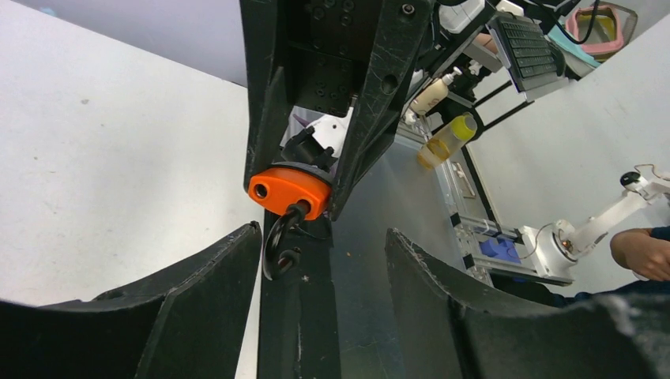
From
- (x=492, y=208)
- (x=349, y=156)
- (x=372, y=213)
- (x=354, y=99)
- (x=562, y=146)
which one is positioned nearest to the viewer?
(x=349, y=156)

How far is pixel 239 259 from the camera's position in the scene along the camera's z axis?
0.12 metres

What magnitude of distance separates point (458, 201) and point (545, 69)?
0.38m

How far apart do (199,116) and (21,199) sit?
311mm

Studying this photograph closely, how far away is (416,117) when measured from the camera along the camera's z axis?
46.10 inches

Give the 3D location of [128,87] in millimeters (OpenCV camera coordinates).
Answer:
(-375, -195, 620)

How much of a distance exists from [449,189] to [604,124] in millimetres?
1730

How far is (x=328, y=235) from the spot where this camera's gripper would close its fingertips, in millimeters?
517

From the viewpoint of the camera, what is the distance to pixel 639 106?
189.6cm

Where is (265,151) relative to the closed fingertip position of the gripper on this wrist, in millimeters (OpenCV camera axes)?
(-34, -41, 49)

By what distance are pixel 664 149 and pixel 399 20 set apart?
232.7cm

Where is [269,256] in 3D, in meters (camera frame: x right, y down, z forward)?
(-0.028, 0.027, 0.150)

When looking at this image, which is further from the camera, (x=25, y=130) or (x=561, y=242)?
(x=561, y=242)

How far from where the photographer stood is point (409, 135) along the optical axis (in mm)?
1037

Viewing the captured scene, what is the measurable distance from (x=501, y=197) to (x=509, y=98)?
78.6 cm

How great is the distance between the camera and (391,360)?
0.59 meters

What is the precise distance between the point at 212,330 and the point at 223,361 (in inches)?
0.62

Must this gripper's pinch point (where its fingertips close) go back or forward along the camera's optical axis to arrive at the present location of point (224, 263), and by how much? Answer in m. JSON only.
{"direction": "back", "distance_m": 0.048}

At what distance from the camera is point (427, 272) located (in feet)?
0.30

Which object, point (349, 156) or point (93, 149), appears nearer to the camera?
point (349, 156)

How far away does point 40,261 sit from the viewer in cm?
41.5

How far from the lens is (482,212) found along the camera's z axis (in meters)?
2.58

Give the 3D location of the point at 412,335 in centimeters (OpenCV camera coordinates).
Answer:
(2.2, 3.9, 9.3)

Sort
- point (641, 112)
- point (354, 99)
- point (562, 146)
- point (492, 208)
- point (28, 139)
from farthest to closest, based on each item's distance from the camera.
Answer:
point (492, 208), point (562, 146), point (641, 112), point (28, 139), point (354, 99)

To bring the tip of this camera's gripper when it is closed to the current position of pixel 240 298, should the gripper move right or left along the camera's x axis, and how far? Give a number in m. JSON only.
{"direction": "left", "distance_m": 0.027}

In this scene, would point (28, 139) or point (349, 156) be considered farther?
point (28, 139)

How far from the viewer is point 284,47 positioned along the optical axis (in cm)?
18.9
